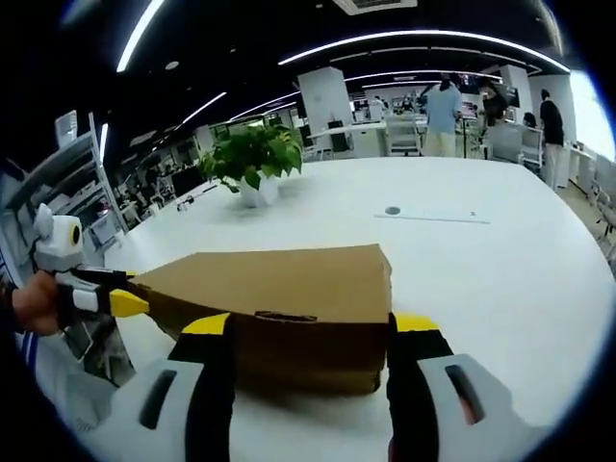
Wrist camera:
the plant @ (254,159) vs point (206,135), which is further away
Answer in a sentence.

Ranking the plant @ (254,159) and point (206,135) by depth, the farther comes out as point (206,135).

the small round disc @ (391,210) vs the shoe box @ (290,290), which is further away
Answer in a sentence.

Ranking the small round disc @ (391,210) and the shoe box @ (290,290) by depth, the farther comes out as the small round disc.

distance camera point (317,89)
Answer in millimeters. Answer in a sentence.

The estimated depth of point (317,89) from the camera is 4602 millimeters.

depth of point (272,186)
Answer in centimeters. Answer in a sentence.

From where the picture was taken, point (272,186) is about 71.3 centimeters away.

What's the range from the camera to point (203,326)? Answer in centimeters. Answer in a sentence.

Point (203,326) sits 8.5 centimeters from the camera.

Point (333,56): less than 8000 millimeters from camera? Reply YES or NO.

YES

